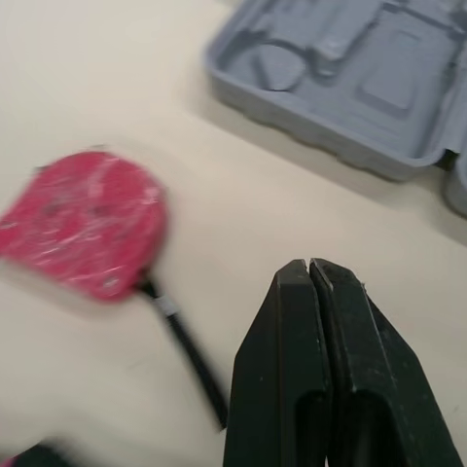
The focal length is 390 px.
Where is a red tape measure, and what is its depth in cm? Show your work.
Location: (75, 221)
Opposite edges: (55, 280), (107, 152)
Apparent span = √((107 - 55)² + (280 - 152)²) = 138 px
Real span ≈ 5.7 cm
Distance from the camera = focal length · real span / apparent span = 390 · 5.7 / 138 = 16.1 cm
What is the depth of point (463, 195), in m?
0.171
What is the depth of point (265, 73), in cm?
19.4
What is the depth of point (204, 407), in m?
0.147
